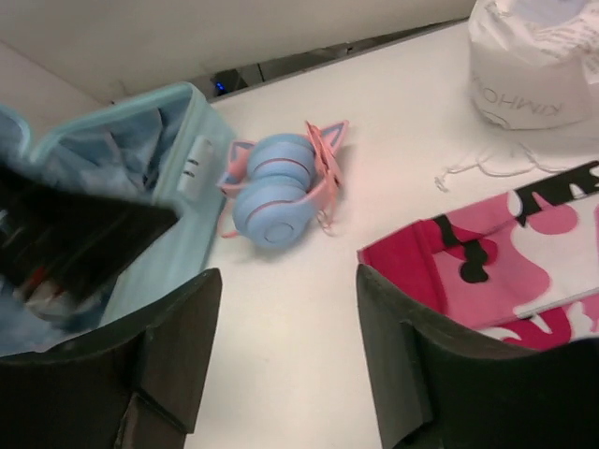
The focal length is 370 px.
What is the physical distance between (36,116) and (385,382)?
36.47 inches

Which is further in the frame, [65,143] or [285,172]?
[65,143]

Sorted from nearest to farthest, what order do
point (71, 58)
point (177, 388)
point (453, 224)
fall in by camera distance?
point (177, 388) < point (453, 224) < point (71, 58)

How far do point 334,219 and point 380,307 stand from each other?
0.323m

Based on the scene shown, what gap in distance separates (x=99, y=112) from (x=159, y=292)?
38.4cm

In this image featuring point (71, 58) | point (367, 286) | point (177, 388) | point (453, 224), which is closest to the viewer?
point (177, 388)

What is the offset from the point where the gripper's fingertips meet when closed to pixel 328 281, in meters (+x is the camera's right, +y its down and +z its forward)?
(0.034, 0.039, 0.249)

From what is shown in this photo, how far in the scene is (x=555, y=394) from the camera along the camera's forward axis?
0.129 ft

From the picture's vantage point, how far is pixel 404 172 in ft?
1.352

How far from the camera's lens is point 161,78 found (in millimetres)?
771

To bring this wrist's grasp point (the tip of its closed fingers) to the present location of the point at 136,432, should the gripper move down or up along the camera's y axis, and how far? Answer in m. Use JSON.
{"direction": "down", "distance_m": 0.024}

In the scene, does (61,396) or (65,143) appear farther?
(65,143)

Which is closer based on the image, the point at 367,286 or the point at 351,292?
the point at 367,286

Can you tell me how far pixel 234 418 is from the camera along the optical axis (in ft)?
1.241

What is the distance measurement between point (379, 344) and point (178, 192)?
1.233ft

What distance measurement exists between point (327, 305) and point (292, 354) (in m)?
0.061

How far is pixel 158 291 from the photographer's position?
414 mm

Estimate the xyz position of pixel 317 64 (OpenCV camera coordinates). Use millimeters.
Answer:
(30, -294, 665)

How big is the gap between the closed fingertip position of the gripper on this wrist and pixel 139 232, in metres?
0.123

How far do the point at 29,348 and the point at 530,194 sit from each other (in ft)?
2.378

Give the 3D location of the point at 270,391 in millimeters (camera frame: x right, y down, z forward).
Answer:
(-32, 166, 373)

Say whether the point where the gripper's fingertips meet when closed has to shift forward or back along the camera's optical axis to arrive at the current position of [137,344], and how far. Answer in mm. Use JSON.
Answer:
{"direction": "back", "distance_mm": 72}

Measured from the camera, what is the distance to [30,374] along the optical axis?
0.047 metres

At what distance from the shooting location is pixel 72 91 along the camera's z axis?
0.828m

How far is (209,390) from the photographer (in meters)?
0.409

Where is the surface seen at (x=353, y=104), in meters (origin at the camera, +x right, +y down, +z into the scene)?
(0.071, -0.168, 0.505)

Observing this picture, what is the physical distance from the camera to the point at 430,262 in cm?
30.6
